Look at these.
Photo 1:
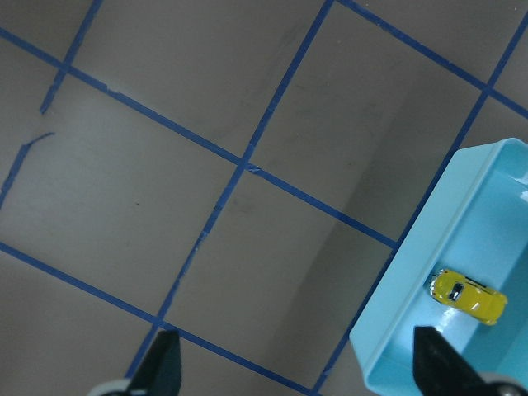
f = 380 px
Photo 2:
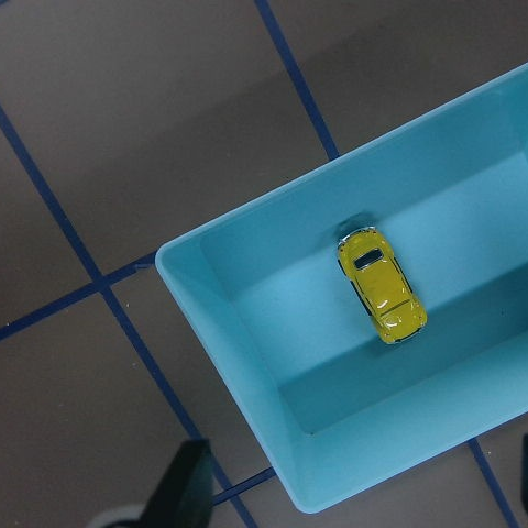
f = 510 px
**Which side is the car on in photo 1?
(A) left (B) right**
(B) right

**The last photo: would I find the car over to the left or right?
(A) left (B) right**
(B) right

